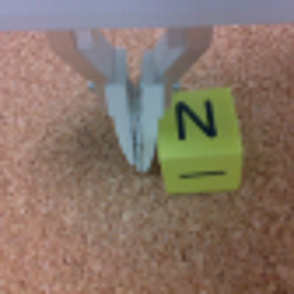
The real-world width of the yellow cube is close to three centimetres.
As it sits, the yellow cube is four centimetres tall.
